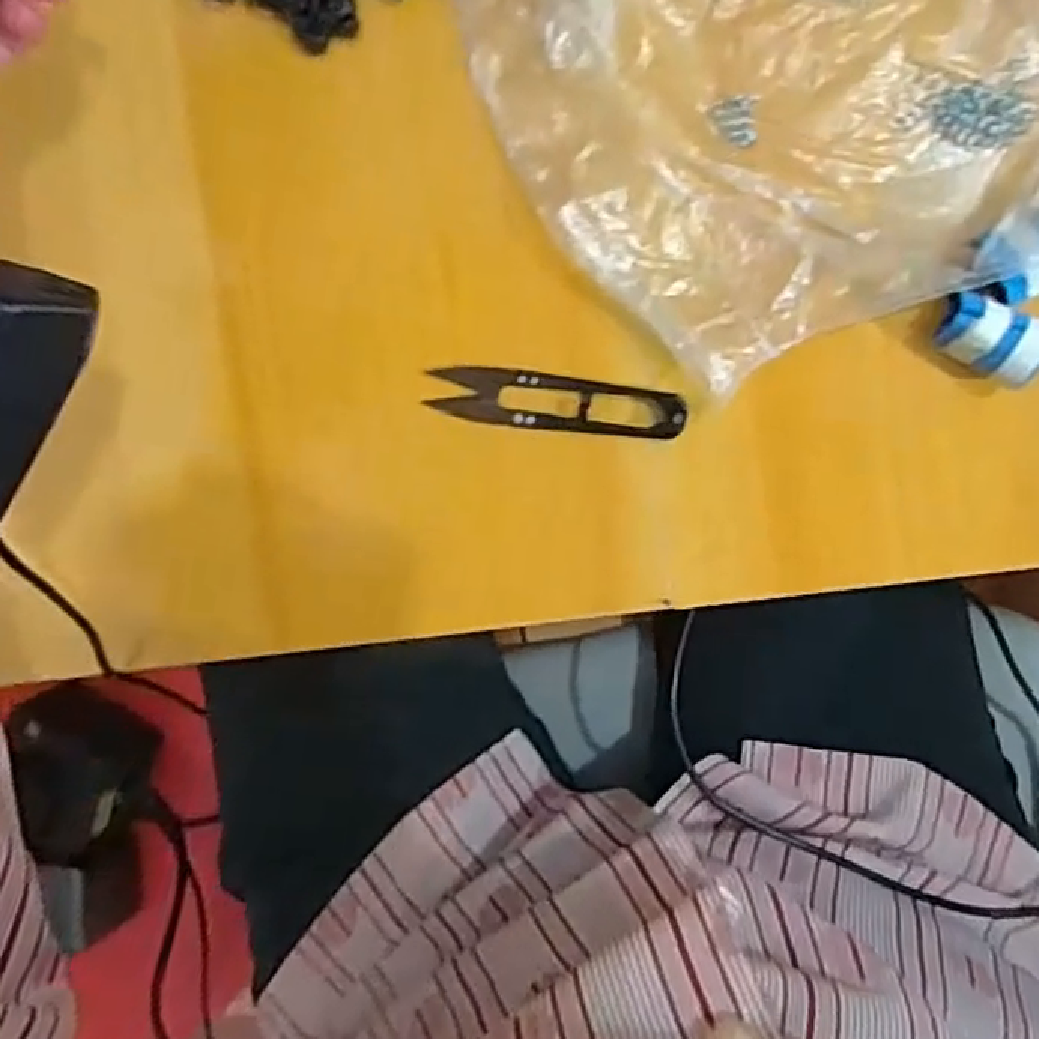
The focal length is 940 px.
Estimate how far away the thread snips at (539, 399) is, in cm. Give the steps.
Edges: (426, 398), (686, 426)
Actual span ≈ 10.4 cm
Apparent span = sqrt((686 - 426)^2 + (426 - 398)^2) = 262 px
Distance from the camera = focal length * actual span / apparent span = 940 * 10.4 / 262 = 37.3 cm
